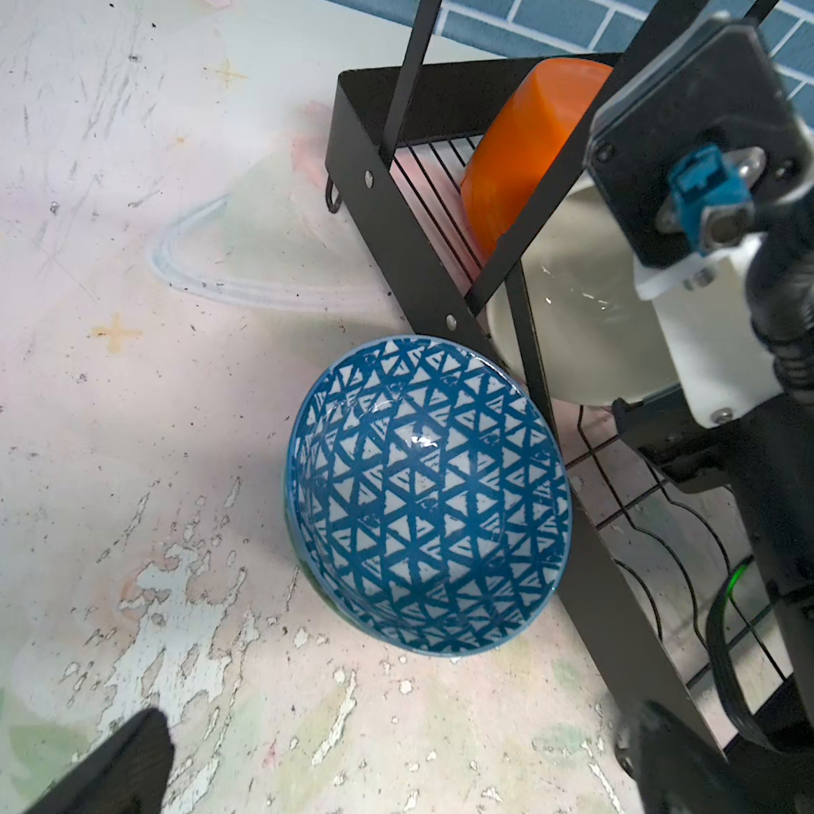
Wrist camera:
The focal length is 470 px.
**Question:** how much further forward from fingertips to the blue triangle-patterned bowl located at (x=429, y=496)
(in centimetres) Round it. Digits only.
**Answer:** 13

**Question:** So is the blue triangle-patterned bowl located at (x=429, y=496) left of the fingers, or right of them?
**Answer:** right

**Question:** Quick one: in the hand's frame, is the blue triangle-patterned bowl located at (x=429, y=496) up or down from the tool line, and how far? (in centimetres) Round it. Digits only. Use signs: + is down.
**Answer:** 3

